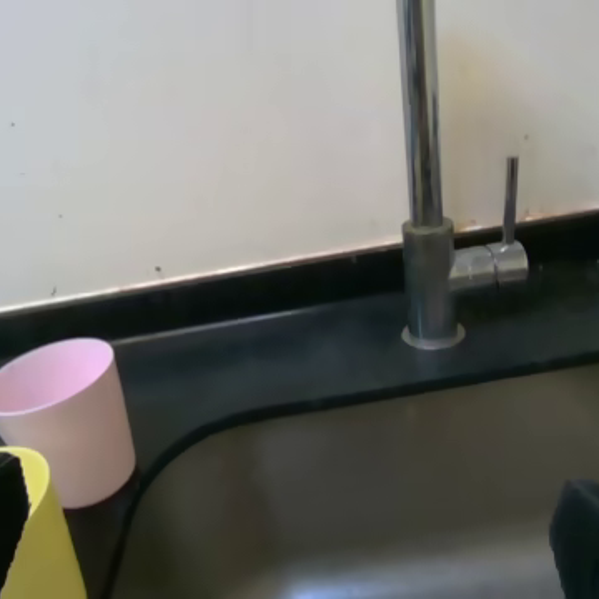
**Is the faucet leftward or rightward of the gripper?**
Right, as far as I can tell.

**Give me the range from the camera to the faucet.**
41.7 cm, roughly.

